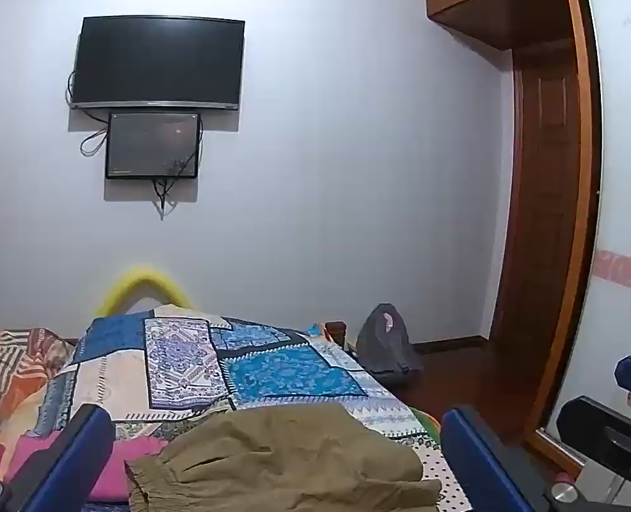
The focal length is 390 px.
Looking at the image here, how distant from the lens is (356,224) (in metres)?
2.006

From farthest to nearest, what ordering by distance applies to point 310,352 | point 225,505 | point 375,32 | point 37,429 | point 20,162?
point 375,32 → point 20,162 → point 310,352 → point 37,429 → point 225,505

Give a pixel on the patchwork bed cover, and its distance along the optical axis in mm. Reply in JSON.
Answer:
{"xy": [211, 371], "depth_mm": 813}

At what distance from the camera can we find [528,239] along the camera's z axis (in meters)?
2.161

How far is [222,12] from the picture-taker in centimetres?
154.6

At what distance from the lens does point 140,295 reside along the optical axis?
162.2cm

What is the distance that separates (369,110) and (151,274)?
133.4 centimetres

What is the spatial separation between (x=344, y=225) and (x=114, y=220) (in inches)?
43.32

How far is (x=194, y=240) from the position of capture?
1.703m

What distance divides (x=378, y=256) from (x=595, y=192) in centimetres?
119.2

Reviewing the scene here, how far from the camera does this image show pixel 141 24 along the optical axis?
136.0cm

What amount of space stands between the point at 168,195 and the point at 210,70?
22.93 inches

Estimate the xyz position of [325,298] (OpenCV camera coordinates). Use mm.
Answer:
(52, 219, 2017)

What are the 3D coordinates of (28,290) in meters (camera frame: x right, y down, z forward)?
(-1.279, 0.125, 1.416)

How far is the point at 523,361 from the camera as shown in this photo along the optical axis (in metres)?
2.110

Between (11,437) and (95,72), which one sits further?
(95,72)

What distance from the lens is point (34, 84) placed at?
1.280 metres

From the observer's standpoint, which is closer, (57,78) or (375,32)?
(57,78)
